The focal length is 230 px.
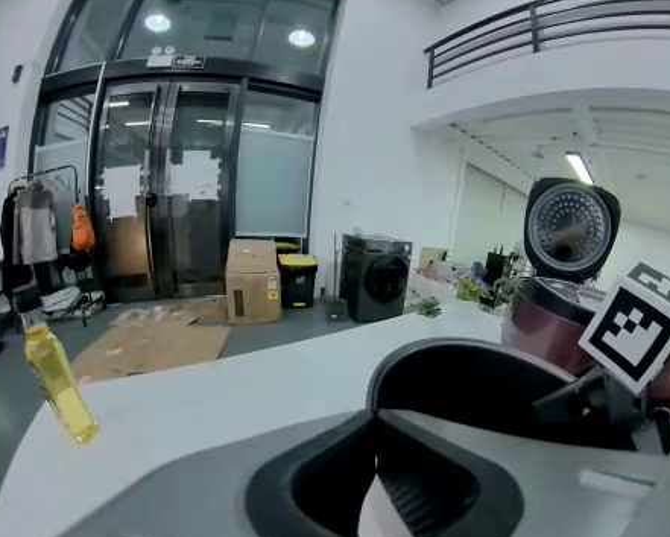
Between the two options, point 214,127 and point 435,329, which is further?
point 214,127

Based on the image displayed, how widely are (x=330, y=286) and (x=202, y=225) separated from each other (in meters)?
1.705

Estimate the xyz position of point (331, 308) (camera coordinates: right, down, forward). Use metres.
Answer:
(-0.037, 0.422, 2.436)

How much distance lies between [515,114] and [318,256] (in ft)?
9.940

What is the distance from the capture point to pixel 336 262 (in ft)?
8.155

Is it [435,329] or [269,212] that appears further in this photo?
[269,212]

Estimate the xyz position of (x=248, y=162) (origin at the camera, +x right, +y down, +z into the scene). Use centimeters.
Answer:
(-102.0, -124.7, 258.3)

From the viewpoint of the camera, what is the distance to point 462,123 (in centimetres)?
280.2

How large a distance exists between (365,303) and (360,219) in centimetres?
116.6

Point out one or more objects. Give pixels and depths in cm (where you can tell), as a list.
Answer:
- pot [480,384]
- cooker [555,326]: 25.0 cm

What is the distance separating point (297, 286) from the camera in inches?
98.19

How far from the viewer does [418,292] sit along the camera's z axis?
291.8 cm

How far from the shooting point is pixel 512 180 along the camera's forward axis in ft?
12.535

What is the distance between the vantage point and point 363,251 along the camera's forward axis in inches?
84.66

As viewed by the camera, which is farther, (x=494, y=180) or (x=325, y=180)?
(x=494, y=180)

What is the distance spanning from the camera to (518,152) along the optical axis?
301.6 centimetres

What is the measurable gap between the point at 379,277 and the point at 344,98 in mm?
2167

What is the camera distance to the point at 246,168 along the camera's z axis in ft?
8.524
